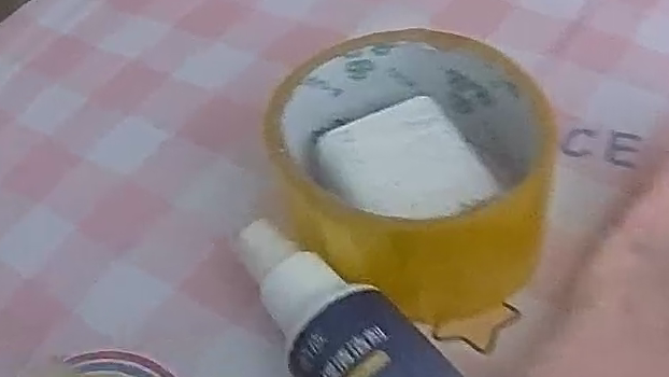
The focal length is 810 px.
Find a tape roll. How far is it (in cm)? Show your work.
Position in the image: (439, 267)
Endpoints: (266, 148), (547, 197)
Apparent size = √((547 − 266)² + (197 − 148)²) = 285 px
Real size ≈ 8.1 cm
Depth = focal length × real size ÷ apparent size = 810 × 8.1 ÷ 285 = 23.0 cm
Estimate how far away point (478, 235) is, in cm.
21.2
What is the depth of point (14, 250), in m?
0.264
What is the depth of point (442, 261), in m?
0.214
